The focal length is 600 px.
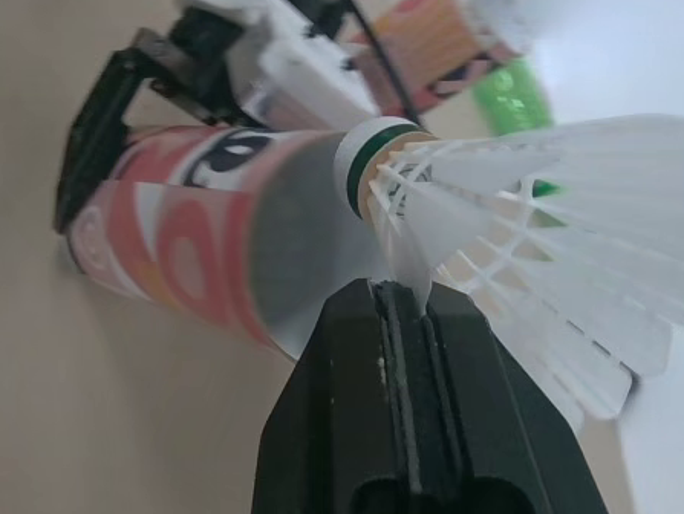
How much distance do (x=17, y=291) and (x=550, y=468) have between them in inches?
8.77

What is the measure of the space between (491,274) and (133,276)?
0.127 meters

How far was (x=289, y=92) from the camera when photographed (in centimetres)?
19.4

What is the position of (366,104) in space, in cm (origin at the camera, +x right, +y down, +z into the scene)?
(0.9, -5.3, 20.6)

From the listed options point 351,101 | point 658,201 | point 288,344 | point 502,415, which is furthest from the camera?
point 351,101

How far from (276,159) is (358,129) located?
2.6 cm

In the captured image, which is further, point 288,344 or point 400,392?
point 288,344

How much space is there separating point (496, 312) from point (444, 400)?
0.062 metres

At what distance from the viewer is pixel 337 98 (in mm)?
199

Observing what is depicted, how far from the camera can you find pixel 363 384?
0.065m

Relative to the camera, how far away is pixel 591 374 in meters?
0.123

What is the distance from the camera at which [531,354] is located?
0.125 meters

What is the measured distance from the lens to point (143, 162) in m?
0.202

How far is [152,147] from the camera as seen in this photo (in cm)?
20.5

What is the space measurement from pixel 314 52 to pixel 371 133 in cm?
8.8

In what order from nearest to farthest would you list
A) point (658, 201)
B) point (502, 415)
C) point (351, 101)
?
point (502, 415) < point (658, 201) < point (351, 101)

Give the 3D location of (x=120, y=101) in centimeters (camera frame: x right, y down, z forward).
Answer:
(-8.4, -5.9, 22.5)

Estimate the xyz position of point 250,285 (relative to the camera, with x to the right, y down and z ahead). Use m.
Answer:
(-0.021, 0.006, 0.141)

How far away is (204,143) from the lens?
182mm

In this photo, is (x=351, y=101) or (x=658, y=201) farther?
(x=351, y=101)

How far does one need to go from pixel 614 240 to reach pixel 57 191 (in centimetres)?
20.9

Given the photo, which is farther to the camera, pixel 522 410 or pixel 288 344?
pixel 288 344

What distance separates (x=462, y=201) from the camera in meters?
0.098
